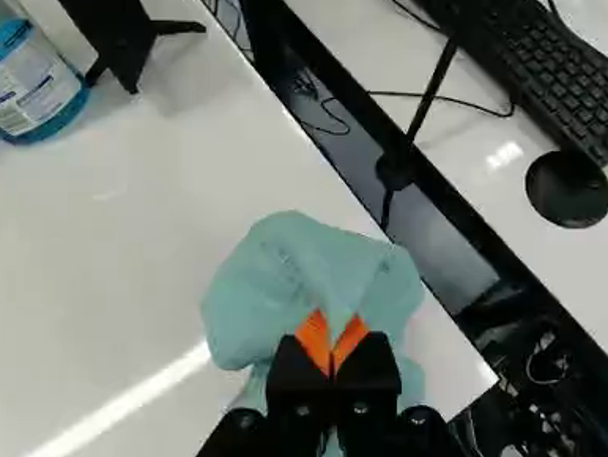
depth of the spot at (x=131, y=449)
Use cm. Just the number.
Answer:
33.2
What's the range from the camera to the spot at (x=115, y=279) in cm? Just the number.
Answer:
39.2
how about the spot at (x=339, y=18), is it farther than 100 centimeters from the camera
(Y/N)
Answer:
N
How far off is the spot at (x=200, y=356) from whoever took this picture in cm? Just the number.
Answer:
35.6
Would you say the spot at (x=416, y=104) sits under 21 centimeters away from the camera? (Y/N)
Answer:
N
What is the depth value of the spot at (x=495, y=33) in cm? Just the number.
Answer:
42.7
